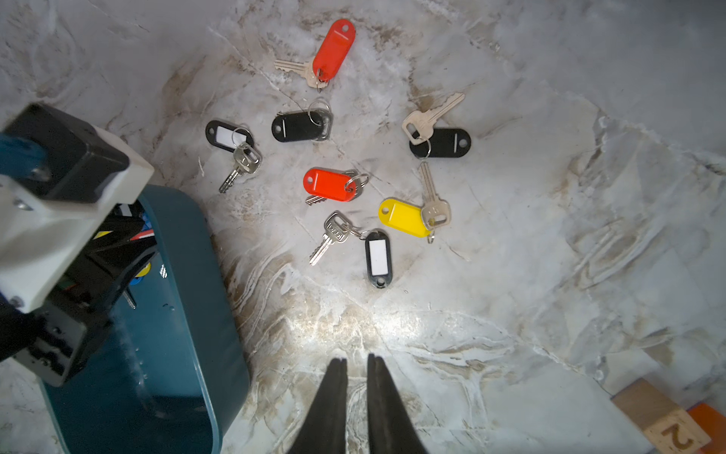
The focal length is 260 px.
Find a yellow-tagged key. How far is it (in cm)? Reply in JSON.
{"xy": [399, 215], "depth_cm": 22.0}
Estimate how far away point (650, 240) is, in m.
0.194
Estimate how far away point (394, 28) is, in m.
0.208
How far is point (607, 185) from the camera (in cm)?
19.5
